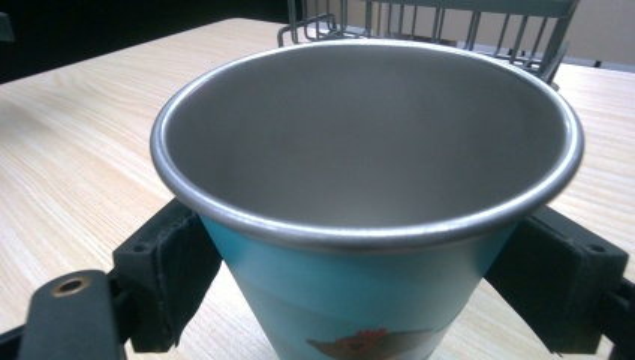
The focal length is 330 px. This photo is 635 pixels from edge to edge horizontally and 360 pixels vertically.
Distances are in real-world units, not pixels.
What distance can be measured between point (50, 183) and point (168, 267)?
24.9 centimetres

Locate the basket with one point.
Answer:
(450, 23)

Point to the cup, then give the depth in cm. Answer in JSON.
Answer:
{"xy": [360, 150], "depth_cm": 10.1}

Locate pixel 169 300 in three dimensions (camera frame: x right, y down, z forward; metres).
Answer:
(-0.030, 0.025, 0.067)

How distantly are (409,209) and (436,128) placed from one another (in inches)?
1.08

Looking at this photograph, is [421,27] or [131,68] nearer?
[131,68]

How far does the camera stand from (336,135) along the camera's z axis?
10.1 cm

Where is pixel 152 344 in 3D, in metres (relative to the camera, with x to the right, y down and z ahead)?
(-0.035, 0.035, 0.068)

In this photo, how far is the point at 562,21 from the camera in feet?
0.649

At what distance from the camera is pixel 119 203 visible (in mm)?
224

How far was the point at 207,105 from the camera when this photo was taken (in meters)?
0.078

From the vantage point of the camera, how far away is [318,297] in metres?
0.049

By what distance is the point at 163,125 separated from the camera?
0.203 ft

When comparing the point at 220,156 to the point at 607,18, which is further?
the point at 607,18

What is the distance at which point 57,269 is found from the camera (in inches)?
7.17

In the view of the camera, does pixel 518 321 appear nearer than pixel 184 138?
No

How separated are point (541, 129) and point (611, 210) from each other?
19.6 centimetres

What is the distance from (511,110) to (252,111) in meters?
0.063

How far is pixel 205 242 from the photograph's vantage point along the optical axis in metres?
0.081
